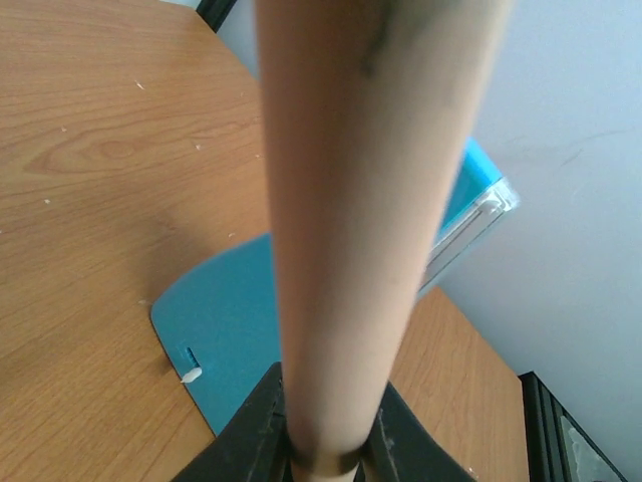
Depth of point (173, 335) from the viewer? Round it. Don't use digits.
Nine inches.
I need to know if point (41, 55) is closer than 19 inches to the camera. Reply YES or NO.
YES.
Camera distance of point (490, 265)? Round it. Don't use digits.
Twenty-two inches.
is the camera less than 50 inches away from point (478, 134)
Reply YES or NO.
YES.
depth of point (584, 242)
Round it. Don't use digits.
Twenty inches.
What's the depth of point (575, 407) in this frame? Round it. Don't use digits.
Twenty-three inches.
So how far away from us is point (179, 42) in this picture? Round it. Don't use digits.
Eighteen inches.
